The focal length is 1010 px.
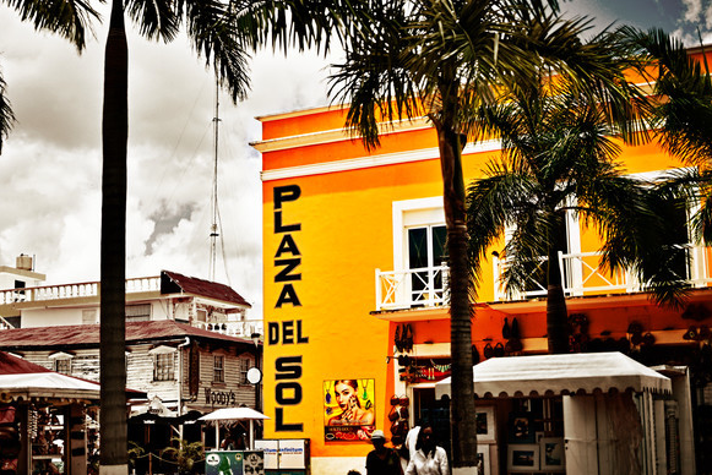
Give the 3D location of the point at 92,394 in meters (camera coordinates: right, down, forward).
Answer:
(-3.90, 2.33, 14.71)

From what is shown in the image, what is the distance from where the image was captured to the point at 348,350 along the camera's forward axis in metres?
24.4

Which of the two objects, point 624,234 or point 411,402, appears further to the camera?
point 411,402

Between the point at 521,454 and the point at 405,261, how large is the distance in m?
12.7

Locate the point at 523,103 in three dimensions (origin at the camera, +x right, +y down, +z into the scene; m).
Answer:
(1.59, -1.28, 9.71)

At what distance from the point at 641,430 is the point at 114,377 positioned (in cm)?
627

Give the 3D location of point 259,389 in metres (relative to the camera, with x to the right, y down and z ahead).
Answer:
(-4.59, 7.23, 47.57)

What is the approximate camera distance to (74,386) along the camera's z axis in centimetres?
1465

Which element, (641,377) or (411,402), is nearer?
(641,377)

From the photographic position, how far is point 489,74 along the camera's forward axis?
28.7ft

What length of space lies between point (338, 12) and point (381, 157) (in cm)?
1447

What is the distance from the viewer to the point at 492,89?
9367mm

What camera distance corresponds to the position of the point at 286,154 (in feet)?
84.7

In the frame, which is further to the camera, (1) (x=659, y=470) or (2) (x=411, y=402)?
(2) (x=411, y=402)

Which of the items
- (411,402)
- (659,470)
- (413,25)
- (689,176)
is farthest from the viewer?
(411,402)

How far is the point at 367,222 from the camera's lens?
24.7m

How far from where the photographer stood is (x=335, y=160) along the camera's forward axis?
25153mm

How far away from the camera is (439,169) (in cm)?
2405

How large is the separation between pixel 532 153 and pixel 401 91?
22.9 ft

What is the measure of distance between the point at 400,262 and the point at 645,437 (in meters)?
11.3

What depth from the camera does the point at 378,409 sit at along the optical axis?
23766 millimetres

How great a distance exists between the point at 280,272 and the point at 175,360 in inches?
690

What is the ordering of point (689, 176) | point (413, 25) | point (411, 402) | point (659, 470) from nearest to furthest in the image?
1. point (413, 25)
2. point (659, 470)
3. point (689, 176)
4. point (411, 402)
